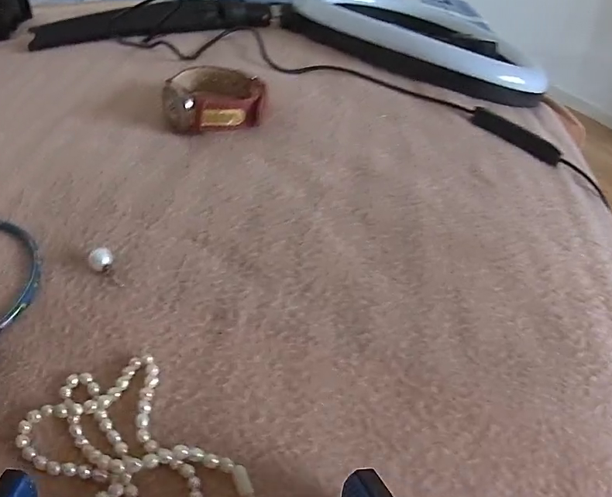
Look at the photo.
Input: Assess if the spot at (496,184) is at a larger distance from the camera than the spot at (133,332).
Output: Yes.
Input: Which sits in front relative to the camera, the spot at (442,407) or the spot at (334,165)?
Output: The spot at (442,407).
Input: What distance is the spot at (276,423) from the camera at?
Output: 0.131 metres.
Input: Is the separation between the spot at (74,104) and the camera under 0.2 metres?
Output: No.
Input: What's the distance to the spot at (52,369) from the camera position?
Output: 0.129 metres.
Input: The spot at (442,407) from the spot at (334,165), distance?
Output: 0.132 metres.
